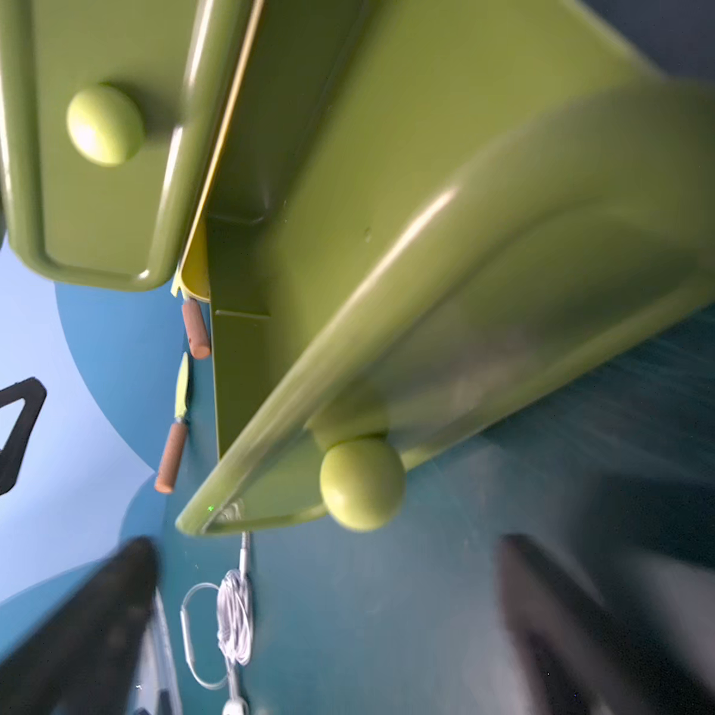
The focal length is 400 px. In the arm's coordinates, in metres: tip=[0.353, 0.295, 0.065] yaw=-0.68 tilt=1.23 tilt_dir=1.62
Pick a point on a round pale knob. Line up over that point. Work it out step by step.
Round pale knob: at (103, 115)
Spot straight below the gripper: (479, 552)
Offset right in the picture ≈ -0.034 m
Offset up in the picture ≈ 0.125 m
Picture right, in the arm's axes = (cos(yaw), sin(yaw)) = (cos(-0.68), sin(-0.68)) = (0.778, -0.629)
Picture up, in the arm's axes = (-sin(yaw), cos(yaw)) = (0.629, 0.778)
Move = offset right × picture right + offset up × picture up = -0.034 × (0.778, -0.629) + 0.125 × (0.629, 0.778) = (0.052, 0.119) m
Target = tip + move = (0.353, 0.295) + (0.052, 0.119) = (0.405, 0.414) m
Distance to move = √(0.052² + 0.119²) = 0.130 m
Lined up before the move (within 0.02 m)? 0.130 ≥ 0.02, so no
